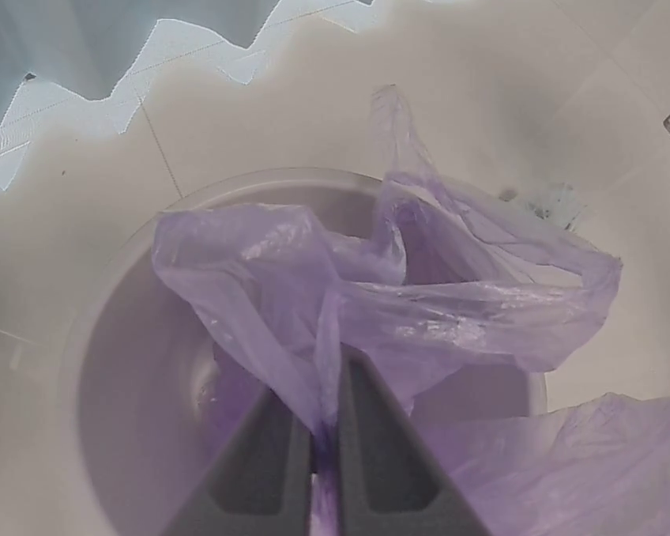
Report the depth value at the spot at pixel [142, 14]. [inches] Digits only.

16.1

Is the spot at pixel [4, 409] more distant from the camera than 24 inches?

no

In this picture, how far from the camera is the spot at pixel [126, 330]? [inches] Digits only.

7.9

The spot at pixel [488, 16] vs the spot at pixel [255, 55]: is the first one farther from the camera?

yes

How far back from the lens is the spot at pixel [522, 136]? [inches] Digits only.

21.3

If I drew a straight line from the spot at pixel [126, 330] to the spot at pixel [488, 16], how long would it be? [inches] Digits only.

28.6

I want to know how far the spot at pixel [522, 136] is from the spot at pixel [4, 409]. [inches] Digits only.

28.3

